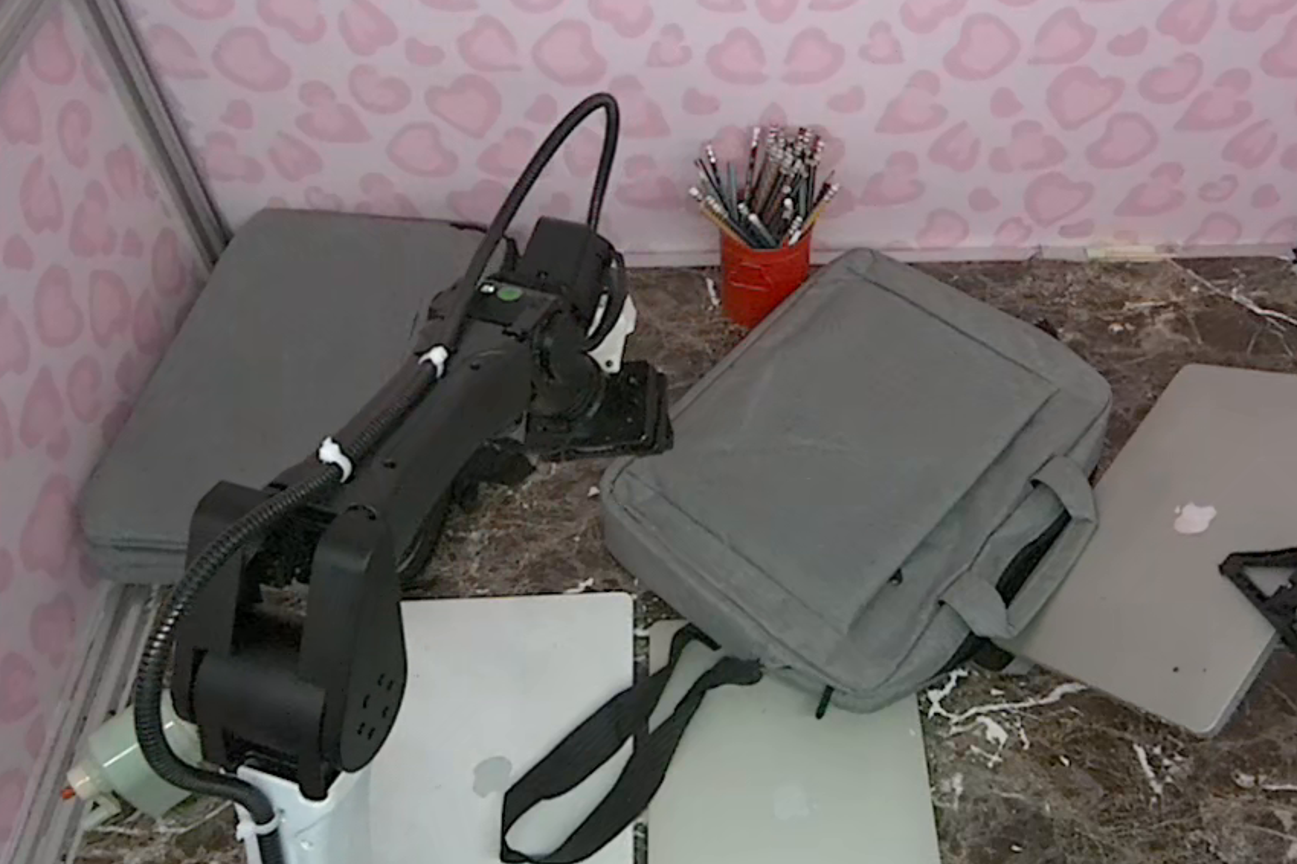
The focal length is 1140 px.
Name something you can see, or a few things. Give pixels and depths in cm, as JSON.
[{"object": "bundle of pencils", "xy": [768, 200], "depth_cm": 111.3}]
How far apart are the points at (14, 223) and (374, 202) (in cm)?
36.3
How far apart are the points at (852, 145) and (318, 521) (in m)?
0.769
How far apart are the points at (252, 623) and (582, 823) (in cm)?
36.3
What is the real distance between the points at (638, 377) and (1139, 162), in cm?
63.0
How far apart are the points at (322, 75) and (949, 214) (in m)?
0.657
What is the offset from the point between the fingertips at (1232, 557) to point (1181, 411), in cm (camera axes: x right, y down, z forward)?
3.6, -9.6, 17.6
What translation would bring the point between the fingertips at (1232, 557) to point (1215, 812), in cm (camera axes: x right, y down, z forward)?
1.0, 20.1, 5.0
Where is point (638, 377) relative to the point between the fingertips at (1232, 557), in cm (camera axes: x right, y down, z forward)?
-42.6, -12.7, 4.6
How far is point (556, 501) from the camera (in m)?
1.048
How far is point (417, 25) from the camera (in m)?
1.061
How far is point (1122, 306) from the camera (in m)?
1.186
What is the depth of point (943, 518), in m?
0.952
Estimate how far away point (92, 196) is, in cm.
103.7
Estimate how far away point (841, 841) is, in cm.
85.1
